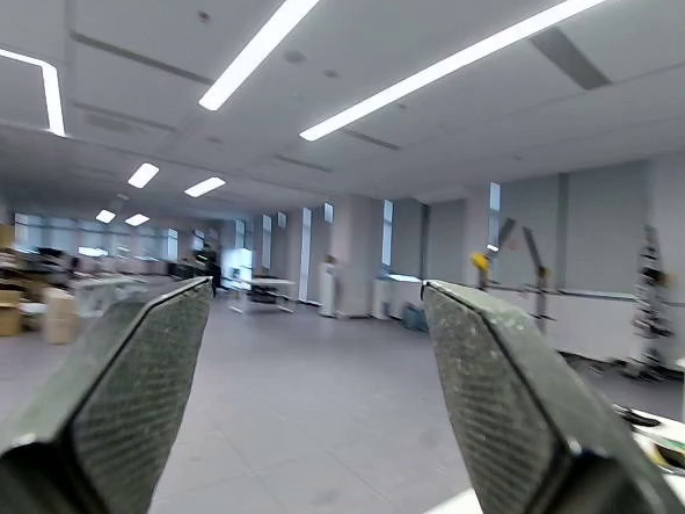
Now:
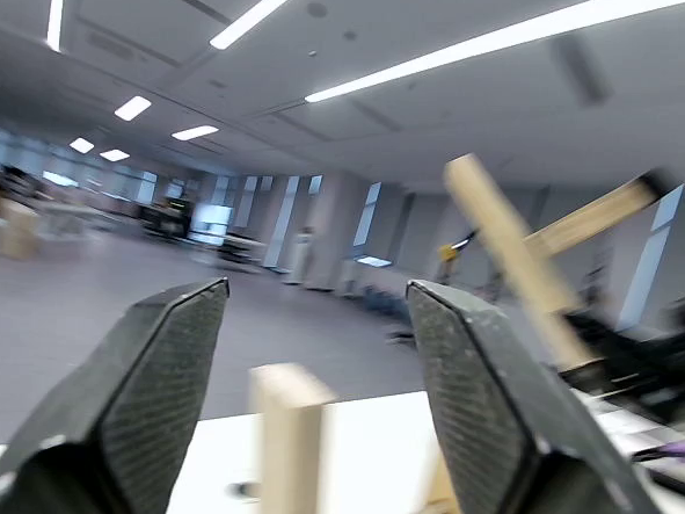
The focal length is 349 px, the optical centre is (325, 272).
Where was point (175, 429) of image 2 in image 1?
on the gripper
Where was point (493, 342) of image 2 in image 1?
on the gripper
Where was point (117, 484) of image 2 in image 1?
on the gripper
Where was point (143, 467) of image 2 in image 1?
on the gripper
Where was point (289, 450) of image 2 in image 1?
out of view
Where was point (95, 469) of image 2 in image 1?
on the gripper
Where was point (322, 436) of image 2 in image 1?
out of view
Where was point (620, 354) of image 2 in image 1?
out of view
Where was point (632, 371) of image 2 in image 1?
out of view
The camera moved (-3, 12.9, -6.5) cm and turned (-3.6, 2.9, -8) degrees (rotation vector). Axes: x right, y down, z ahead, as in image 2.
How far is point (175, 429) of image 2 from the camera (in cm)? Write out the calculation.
Same point in image 1: it moves with the camera, so can't triangulate
Depth by eye ≈ 7.1 cm
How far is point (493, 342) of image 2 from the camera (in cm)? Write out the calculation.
Same point in image 1: it moves with the camera, so can't triangulate
Depth by eye ≈ 6.3 cm
